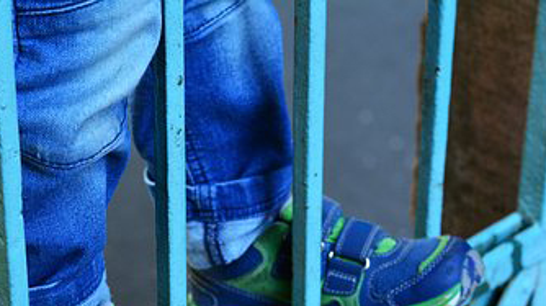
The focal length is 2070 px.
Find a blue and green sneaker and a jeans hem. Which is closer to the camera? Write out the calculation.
Blue and green sneaker: pixel (349, 287), depth ≈ 126.0 cm
Jeans hem: pixel (40, 297), depth ≈ 113.5 cm
Comparison: 113.5 < 126.0
Answer: jeans hem
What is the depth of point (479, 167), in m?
1.645
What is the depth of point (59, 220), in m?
1.118
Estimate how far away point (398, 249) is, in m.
1.272
